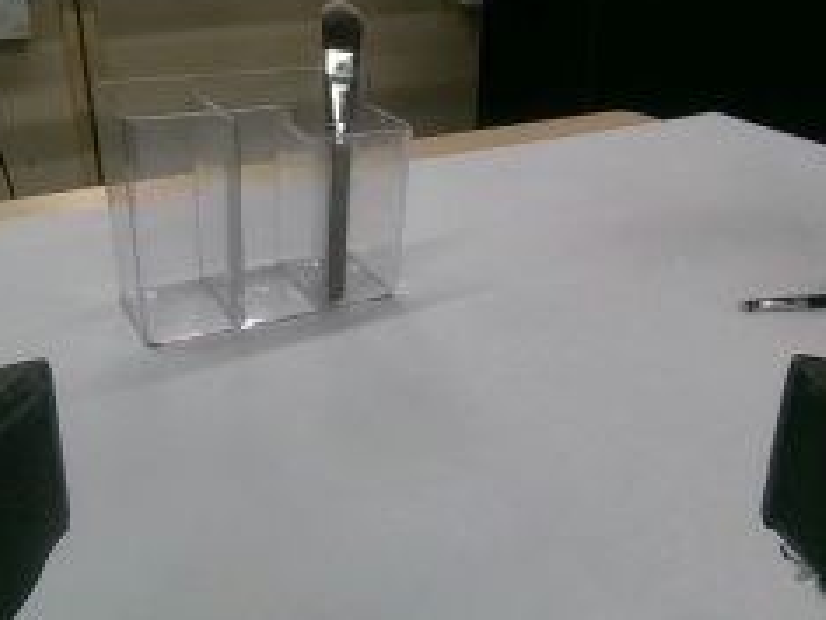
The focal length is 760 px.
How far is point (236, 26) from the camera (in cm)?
157.1
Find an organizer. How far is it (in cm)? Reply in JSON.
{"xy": [211, 141], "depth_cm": 29.6}
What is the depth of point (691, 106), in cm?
132.3
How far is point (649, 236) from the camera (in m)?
0.458
